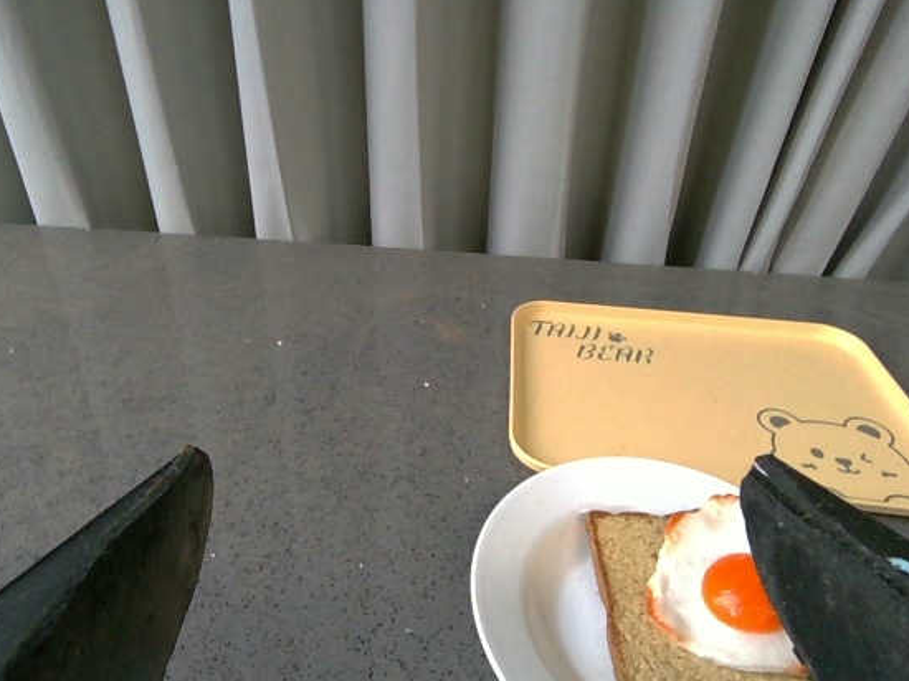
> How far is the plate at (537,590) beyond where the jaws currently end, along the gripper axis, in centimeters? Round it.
16 centimeters
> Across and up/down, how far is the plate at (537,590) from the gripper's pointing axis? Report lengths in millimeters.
right: 59 millimeters; down: 227 millimeters
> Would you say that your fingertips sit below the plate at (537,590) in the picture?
no
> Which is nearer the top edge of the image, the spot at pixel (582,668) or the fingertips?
the fingertips
